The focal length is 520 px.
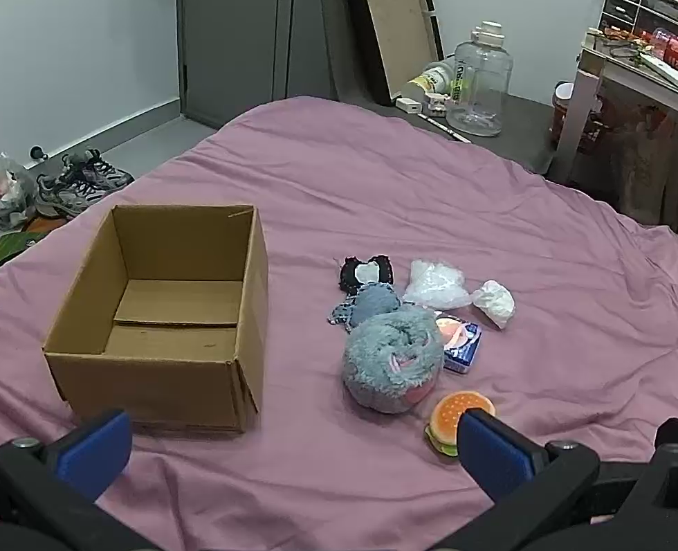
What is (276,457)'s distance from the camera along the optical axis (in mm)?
386

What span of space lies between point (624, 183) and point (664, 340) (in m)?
0.60

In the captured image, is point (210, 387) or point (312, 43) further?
point (312, 43)

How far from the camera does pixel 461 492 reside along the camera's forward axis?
0.36 m

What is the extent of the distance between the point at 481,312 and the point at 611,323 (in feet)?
0.57

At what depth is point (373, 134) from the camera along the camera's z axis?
82.8 cm

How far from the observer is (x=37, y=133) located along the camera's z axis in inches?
53.91

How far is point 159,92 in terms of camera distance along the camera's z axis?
5.772 ft

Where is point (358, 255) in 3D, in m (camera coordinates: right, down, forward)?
(0.022, -0.022, 0.585)

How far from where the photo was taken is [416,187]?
724 millimetres

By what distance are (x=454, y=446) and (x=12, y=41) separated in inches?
59.33

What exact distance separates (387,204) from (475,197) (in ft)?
0.46

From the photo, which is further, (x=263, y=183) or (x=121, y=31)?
(x=121, y=31)

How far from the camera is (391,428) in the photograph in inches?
16.30

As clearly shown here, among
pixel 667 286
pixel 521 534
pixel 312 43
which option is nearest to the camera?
pixel 521 534

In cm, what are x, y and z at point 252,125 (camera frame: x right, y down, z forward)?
(-14.1, -25.1, 82.7)

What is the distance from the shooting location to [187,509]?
0.34 m

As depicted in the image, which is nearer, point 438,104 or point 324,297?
point 324,297

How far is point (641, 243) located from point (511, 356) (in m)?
0.38

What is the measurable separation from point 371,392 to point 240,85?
1.54 m

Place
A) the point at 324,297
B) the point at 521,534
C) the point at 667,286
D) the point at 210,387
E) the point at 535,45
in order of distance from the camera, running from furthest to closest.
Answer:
1. the point at 535,45
2. the point at 667,286
3. the point at 324,297
4. the point at 210,387
5. the point at 521,534

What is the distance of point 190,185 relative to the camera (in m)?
0.68

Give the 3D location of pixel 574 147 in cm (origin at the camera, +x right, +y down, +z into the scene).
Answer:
(46.0, -24.9, 90.6)
